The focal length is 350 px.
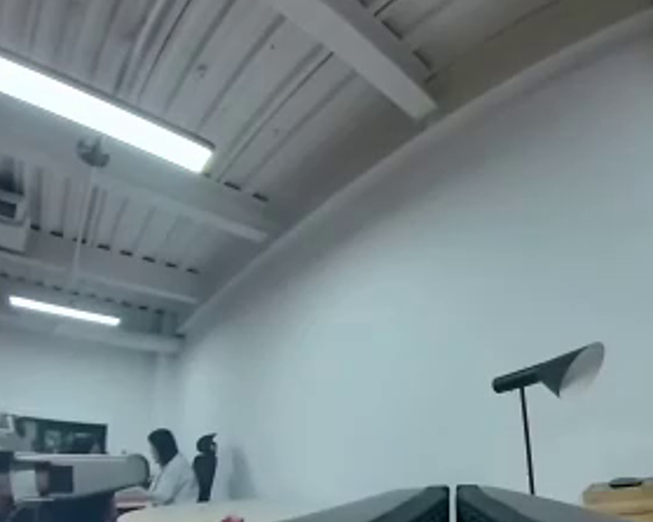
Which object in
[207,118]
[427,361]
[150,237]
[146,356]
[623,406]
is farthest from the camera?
[146,356]

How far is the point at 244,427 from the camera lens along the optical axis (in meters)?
2.968

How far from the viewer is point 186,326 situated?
5008mm

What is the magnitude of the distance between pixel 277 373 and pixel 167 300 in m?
3.370

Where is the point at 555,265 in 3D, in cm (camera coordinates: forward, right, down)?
(117.9, 87.8, -0.2)

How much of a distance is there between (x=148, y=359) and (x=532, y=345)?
5721mm

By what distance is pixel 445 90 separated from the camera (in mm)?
1908

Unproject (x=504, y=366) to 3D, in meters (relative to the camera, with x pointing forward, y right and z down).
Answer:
(1.247, 0.697, 0.423)

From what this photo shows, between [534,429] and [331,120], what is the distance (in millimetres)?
2256

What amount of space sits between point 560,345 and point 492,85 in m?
1.367

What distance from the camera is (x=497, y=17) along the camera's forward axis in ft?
5.371

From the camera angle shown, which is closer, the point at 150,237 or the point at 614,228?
the point at 614,228

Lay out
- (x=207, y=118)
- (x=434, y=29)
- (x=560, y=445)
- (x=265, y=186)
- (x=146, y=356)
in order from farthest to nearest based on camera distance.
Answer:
(x=146, y=356)
(x=265, y=186)
(x=207, y=118)
(x=434, y=29)
(x=560, y=445)

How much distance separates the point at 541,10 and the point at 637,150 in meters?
1.084

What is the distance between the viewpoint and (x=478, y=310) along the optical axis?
1423mm

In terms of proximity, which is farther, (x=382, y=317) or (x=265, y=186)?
(x=265, y=186)

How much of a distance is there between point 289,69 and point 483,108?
3.887ft

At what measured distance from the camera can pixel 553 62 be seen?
1392 mm

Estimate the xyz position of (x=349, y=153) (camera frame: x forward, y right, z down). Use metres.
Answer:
(2.516, 0.141, -0.756)

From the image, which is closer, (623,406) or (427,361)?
(623,406)

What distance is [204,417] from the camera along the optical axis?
3824 mm

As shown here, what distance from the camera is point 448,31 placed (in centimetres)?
178.2

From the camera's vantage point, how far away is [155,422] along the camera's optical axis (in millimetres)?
5097
